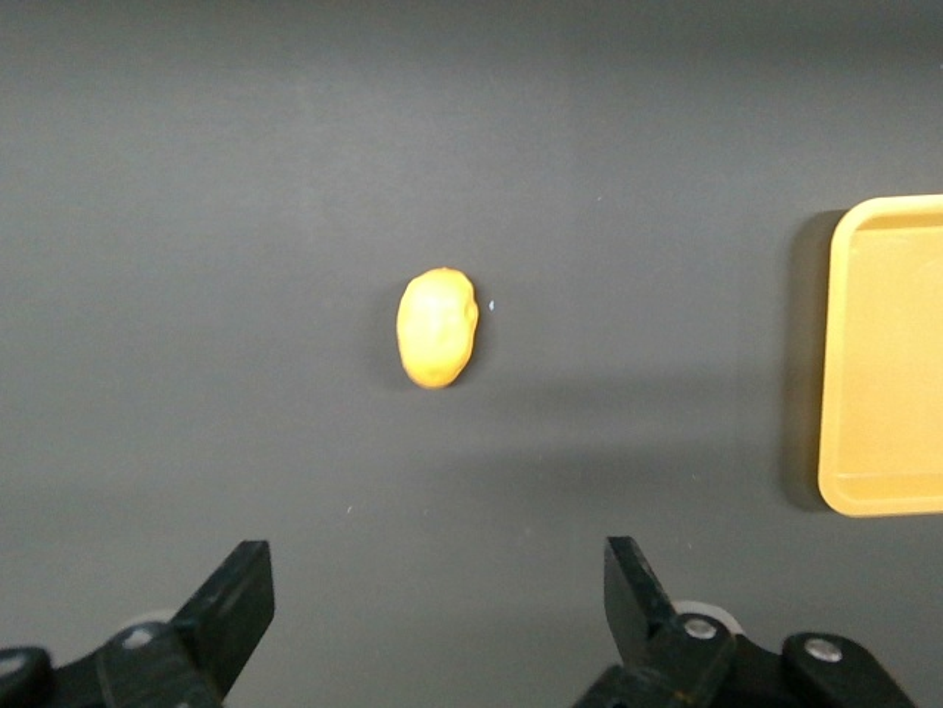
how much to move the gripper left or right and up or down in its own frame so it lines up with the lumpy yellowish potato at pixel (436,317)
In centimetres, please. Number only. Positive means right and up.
-2, 7
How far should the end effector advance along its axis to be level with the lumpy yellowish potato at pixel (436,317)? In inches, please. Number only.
10
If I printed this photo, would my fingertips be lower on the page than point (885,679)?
no
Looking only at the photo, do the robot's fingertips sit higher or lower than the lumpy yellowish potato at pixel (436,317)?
lower
